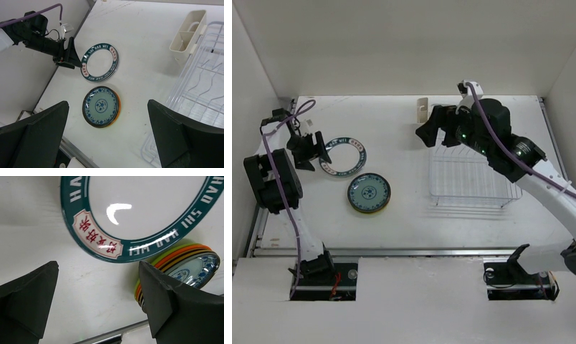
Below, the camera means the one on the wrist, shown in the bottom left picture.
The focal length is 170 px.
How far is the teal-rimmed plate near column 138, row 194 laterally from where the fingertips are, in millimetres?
Estimate: 42 mm right.
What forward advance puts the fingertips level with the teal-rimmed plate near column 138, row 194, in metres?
About 0.073 m, forward only.
